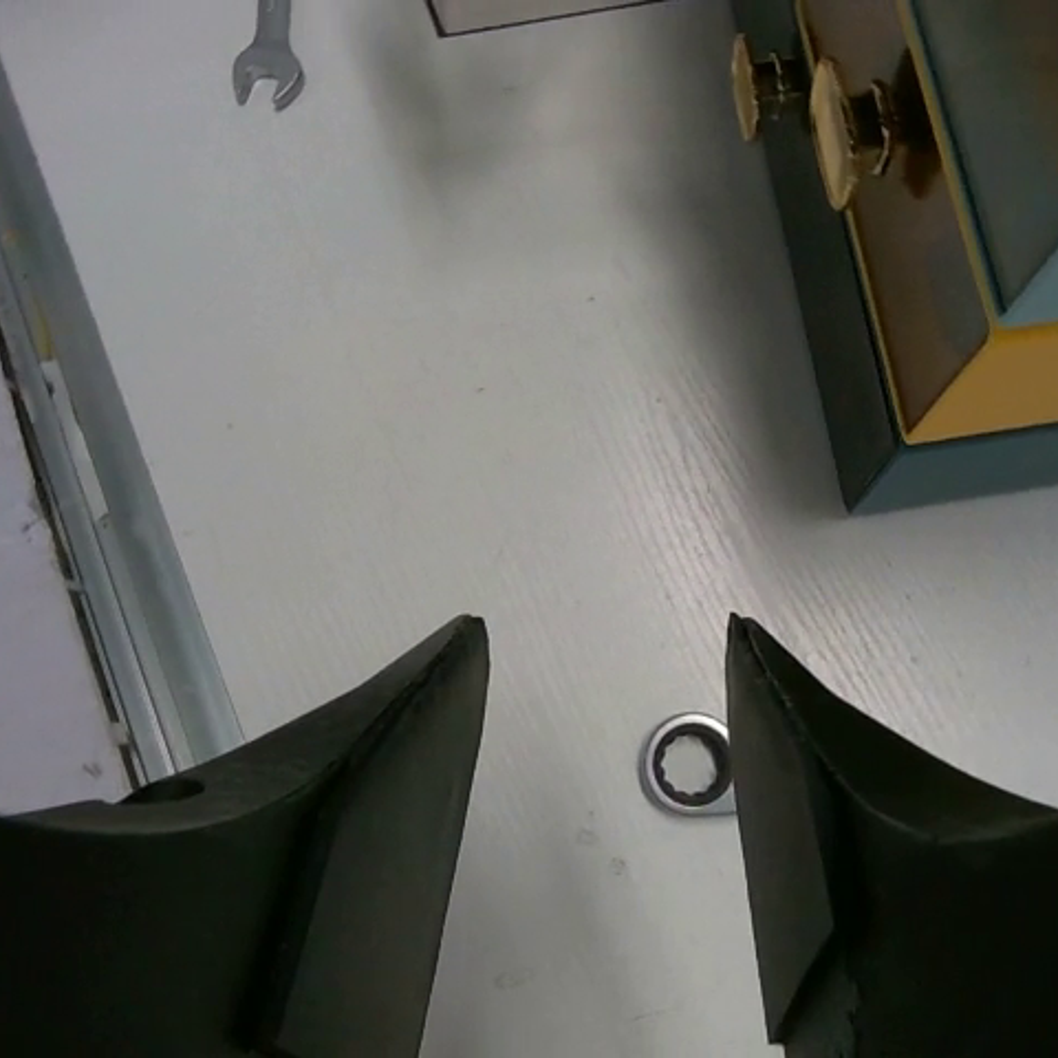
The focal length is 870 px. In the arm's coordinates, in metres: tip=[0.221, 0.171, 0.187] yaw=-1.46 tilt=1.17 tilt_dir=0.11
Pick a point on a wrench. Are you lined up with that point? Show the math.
Wrench: pixel (267, 56)
Where the gripper would land if lowered straight down: (621, 717)
Offset right in the image: about -0.163 m
Offset up in the image: about 0.290 m
Image right, in the arm's axes = (cos(yaw), sin(yaw)) = (cos(-1.46), sin(-1.46)) = (0.111, -0.994)
Image up, in the arm's axes = (-sin(yaw), cos(yaw)) = (0.994, 0.111)
Move = offset right * image right + offset up * image up = -0.163 * (0.111, -0.994) + 0.290 * (0.994, 0.111) = (0.270, 0.194) m
New position = tip + move = (0.221, 0.171) + (0.270, 0.194) = (0.491, 0.365) m
Distance to move = sqrt(0.270^2 + 0.194^2) = 0.332 m
Lined up (within 0.02 m)? 0.332 >= 0.02, so no
